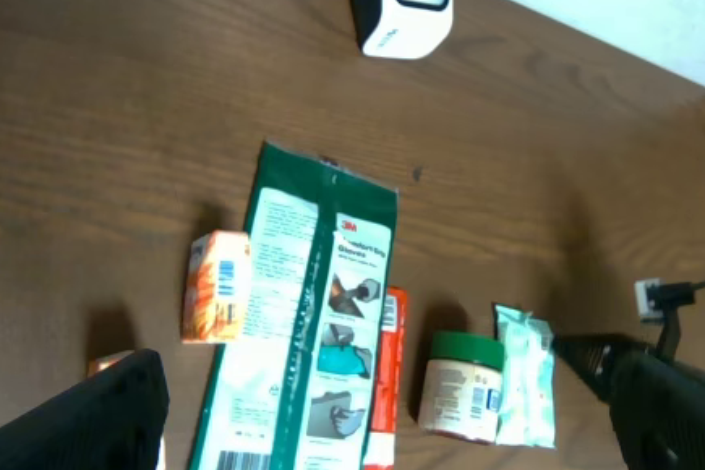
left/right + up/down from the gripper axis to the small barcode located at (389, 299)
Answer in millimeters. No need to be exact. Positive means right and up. [+5, -223]
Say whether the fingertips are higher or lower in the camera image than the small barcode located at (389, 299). lower
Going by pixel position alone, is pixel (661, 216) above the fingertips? yes
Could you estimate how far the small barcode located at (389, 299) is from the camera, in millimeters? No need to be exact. 477
